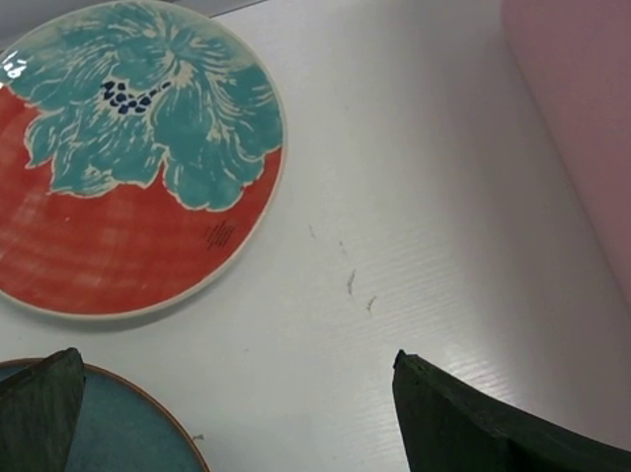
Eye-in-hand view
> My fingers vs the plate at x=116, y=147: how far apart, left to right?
left by 8.5 cm
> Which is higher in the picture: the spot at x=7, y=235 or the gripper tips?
the spot at x=7, y=235
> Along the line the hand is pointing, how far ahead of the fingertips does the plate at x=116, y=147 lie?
around 21.5 cm
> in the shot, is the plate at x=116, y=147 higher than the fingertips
yes
